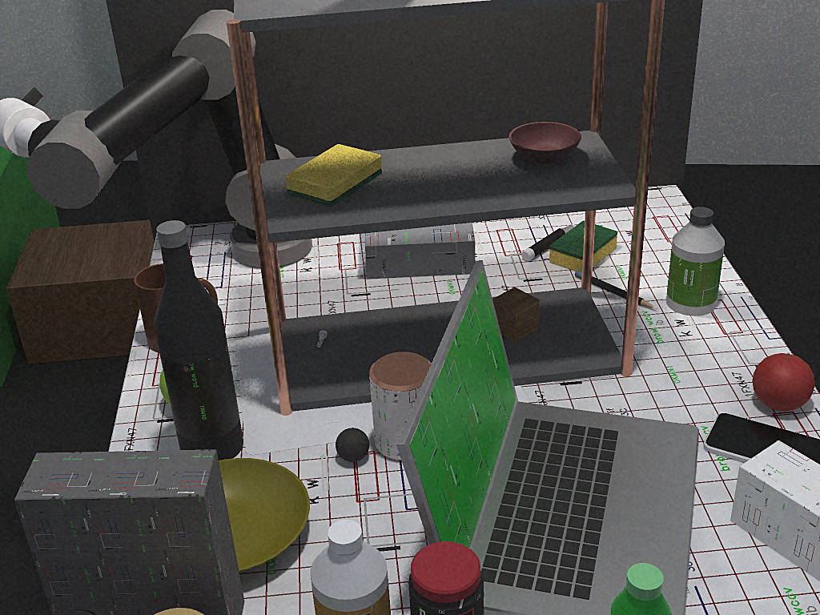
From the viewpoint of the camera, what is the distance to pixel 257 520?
3.834ft

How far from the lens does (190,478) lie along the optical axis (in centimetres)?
93.4

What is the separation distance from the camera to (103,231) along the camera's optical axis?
297.5 centimetres

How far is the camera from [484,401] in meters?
1.184

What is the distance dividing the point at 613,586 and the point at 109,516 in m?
0.492

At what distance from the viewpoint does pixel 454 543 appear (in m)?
0.970

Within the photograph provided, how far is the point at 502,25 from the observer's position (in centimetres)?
163.0

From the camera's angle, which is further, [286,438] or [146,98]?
[146,98]

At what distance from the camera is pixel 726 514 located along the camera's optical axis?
1151mm

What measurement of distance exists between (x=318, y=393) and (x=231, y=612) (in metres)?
0.379

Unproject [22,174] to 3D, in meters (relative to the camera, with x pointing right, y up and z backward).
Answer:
(-1.143, 0.393, -3.127)

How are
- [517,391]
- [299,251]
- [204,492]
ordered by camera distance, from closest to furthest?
[204,492] < [517,391] < [299,251]

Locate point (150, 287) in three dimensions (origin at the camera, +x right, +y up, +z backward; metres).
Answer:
(-0.357, 0.028, -1.459)

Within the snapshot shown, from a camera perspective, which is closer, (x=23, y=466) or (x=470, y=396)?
(x=470, y=396)

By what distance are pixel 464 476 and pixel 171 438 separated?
40.2cm

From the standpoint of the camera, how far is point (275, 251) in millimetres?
1424

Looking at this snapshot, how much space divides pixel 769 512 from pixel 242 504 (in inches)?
22.31

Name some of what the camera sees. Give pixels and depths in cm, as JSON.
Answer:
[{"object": "block", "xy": [516, 313], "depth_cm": 139.4}, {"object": "jar", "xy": [446, 580], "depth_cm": 93.3}]
